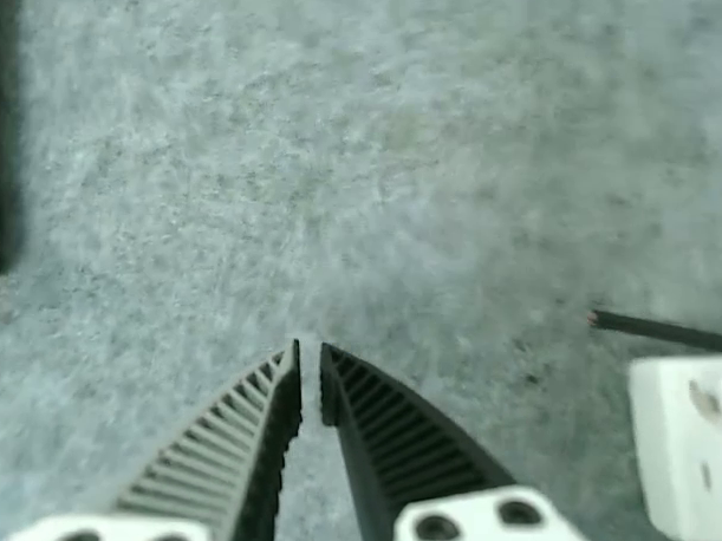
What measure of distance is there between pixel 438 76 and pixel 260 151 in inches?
2.64

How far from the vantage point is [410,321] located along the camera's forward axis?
0.171 metres

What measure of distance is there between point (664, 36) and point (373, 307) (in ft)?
0.450

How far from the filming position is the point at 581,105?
7.13 inches

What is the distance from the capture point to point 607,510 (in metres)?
0.160

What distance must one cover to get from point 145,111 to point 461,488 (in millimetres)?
165

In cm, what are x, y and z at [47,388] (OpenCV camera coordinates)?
(-10.1, 3.8, 17.3)

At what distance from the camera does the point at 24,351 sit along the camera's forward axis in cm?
17.5

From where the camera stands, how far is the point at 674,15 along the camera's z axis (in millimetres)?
185

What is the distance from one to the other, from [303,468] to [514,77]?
0.482ft

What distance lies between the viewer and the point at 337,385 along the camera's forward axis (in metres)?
0.114

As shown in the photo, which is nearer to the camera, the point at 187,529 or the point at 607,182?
the point at 187,529

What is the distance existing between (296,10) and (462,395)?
145 mm

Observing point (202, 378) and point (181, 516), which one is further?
point (202, 378)

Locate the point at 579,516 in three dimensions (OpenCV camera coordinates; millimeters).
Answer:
(65, 73, 160)

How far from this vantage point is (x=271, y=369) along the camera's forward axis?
11.5 cm

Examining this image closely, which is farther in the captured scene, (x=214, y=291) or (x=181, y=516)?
(x=214, y=291)

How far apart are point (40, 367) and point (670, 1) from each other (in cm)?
24.7

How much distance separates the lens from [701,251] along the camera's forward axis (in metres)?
0.171

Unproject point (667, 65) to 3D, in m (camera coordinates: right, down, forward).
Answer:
(0.104, -0.070, 0.182)

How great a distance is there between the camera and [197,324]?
17.4 cm
